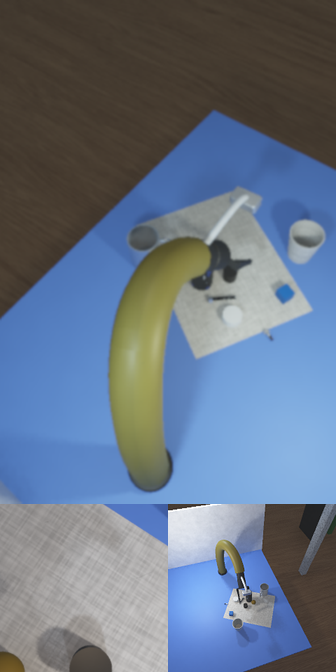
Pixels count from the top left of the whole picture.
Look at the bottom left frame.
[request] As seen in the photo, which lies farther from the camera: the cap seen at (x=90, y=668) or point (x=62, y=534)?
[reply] The more distant is point (x=62, y=534).
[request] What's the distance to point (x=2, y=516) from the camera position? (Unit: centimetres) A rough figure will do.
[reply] 27 centimetres or so.
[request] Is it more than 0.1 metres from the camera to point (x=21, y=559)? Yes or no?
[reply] Yes.
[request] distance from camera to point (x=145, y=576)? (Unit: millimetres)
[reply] Estimated at 260 millimetres.
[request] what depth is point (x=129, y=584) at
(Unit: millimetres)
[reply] Roughly 259 millimetres.
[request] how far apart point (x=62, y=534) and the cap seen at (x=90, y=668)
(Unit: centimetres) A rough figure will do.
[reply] About 13 centimetres.
